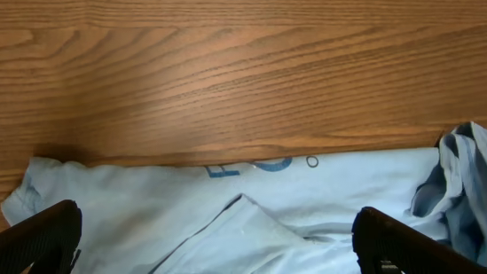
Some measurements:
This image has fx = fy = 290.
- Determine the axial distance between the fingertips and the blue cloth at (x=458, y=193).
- 203 millimeters forward.
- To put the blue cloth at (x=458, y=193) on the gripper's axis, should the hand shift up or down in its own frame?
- It's down in the gripper's frame.
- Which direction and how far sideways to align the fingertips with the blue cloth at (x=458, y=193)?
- That's 293 millimeters to the right.
